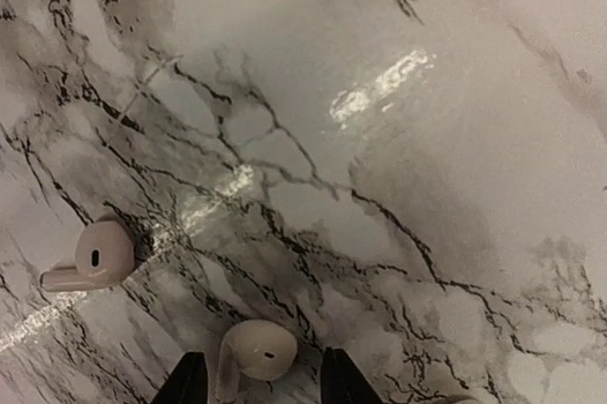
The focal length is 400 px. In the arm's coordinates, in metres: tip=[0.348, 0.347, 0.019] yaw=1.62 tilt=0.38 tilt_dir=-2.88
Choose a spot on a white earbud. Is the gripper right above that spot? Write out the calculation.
White earbud: pixel (260, 349)
Going straight down, the gripper lands at: (265, 370)
Offset right in the picture ≈ -0.001 m
Offset up in the picture ≈ 0.006 m
Picture right, in the arm's axes = (cos(yaw), sin(yaw)) = (cos(1.62), sin(1.62)) = (-0.049, 0.999)
Picture up, in the arm's axes = (-sin(yaw), cos(yaw)) = (-0.999, -0.049)
Move = offset right × picture right + offset up × picture up = -0.001 × (-0.049, 0.999) + 0.006 × (-0.999, -0.049) = (-0.006, -0.001) m
Target = tip + move = (0.348, 0.347) + (-0.006, -0.001) = (0.342, 0.346) m
Length of the move = √((-0.006)² + (-0.001)²) = 0.006 m
Lined up (within 0.02 m)? 0.006 < 0.02, so yes
